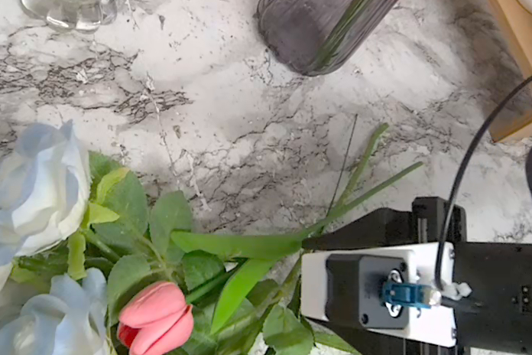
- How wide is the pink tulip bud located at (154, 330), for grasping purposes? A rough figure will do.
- 4 cm.
